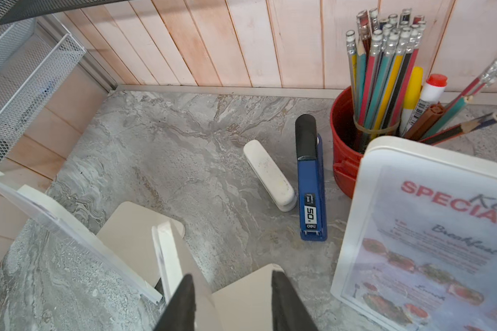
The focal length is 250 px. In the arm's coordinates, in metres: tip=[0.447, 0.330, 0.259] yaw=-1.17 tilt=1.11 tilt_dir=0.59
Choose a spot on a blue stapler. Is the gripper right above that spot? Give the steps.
Blue stapler: pixel (311, 196)
Where the gripper would land: (311, 318)
Gap right in the image ≈ 0.023 m
Gap up in the image ≈ 0.116 m
Image right, in the arm's axes = (cos(yaw), sin(yaw)) = (cos(-1.17), sin(-1.17)) = (0.390, -0.921)
Image up, in the arm's axes = (-sin(yaw), cos(yaw)) = (0.921, 0.390)
Move = gap right × image right + gap up × image up = 0.023 × (0.390, -0.921) + 0.116 × (0.921, 0.390) = (0.116, 0.024) m
Target = tip + move = (0.447, 0.330) + (0.116, 0.024) = (0.563, 0.354) m
Distance to move = √(0.116² + 0.024²) = 0.118 m
Lined up (within 0.02 m)? 0.118 ≥ 0.02, so no
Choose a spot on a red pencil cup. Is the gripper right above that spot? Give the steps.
Red pencil cup: pixel (341, 157)
Where the gripper would land: (311, 318)
Gap right in the image ≈ 0.064 m
Gap up in the image ≈ 0.134 m
Image right, in the arm's axes = (cos(yaw), sin(yaw)) = (cos(-1.17), sin(-1.17)) = (0.390, -0.921)
Image up, in the arm's axes = (-sin(yaw), cos(yaw)) = (0.921, 0.390)
Move = gap right × image right + gap up × image up = 0.064 × (0.390, -0.921) + 0.134 × (0.921, 0.390) = (0.148, -0.007) m
Target = tip + move = (0.447, 0.330) + (0.148, -0.007) = (0.595, 0.323) m
Distance to move = √(0.148² + (-0.007)²) = 0.148 m
Lined up (within 0.02 m)? 0.148 ≥ 0.02, so no
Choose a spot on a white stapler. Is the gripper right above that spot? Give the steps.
White stapler: pixel (269, 176)
Where the gripper would land: (311, 318)
Gap right in the image ≈ -0.027 m
Gap up in the image ≈ 0.152 m
Image right, in the arm's axes = (cos(yaw), sin(yaw)) = (cos(-1.17), sin(-1.17)) = (0.390, -0.921)
Image up, in the arm's axes = (-sin(yaw), cos(yaw)) = (0.921, 0.390)
Move = gap right × image right + gap up × image up = -0.027 × (0.390, -0.921) + 0.152 × (0.921, 0.390) = (0.129, 0.084) m
Target = tip + move = (0.447, 0.330) + (0.129, 0.084) = (0.576, 0.414) m
Distance to move = √(0.129² + 0.084²) = 0.154 m
Lined up (within 0.02 m)? 0.154 ≥ 0.02, so no
